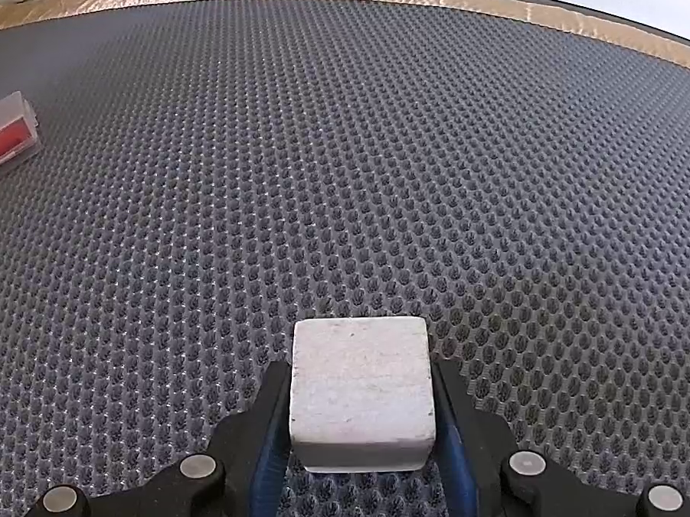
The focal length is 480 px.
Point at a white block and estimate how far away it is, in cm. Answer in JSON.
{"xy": [359, 391], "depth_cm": 10.5}
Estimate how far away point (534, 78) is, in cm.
25.2
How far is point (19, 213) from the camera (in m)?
0.19
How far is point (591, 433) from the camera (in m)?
0.13
